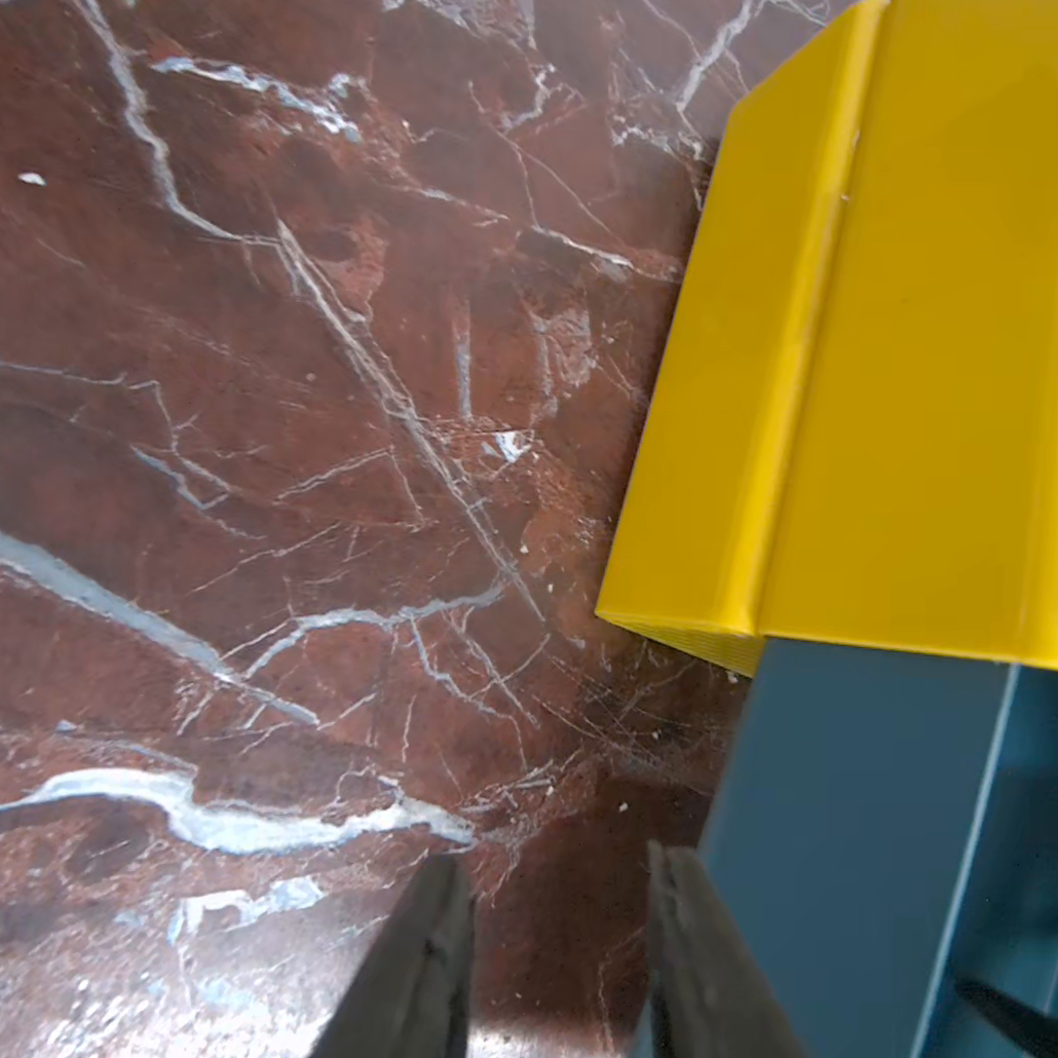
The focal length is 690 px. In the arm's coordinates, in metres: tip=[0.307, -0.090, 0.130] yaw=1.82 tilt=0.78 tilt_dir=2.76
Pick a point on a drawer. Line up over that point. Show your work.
Drawer: at (859, 845)
Going straight down, the gripper lands at: (346, 737)
Offset right in the image ≈ 0.071 m
Offset up in the image ≈ -0.008 m
Image right, in the arm's axes = (cos(yaw), sin(yaw)) = (cos(1.82), sin(1.82)) = (-0.247, 0.969)
Image up, in the arm's axes = (-sin(yaw), cos(yaw)) = (-0.969, -0.247)
Move = offset right × image right + offset up × image up = 0.071 × (-0.247, 0.969) + (-0.008) × (-0.969, -0.247) = (-0.010, 0.071) m
New position = tip + move = (0.307, -0.090) + (-0.010, 0.071) = (0.297, -0.019) m
Distance to move = √((-0.010)² + 0.071²) = 0.072 m
Lined up before moving (within 0.02 m)? 0.072 ≥ 0.02, so no
